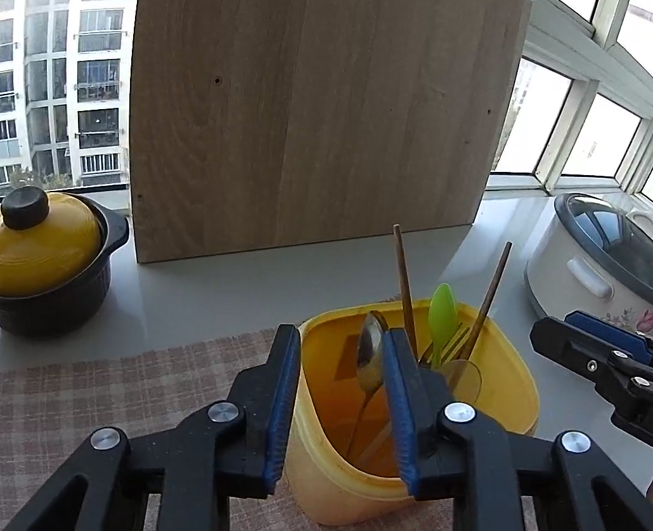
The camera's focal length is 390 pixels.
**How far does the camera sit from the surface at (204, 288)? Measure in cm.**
roughly 41.5 centimeters

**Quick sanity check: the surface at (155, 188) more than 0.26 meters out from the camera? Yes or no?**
yes

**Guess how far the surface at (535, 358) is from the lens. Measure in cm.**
roughly 43.1 centimeters

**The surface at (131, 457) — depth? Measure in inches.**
roughly 2.7 inches

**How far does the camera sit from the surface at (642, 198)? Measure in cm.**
roughly 122.3 centimeters

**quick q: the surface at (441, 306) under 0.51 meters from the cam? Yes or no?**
yes

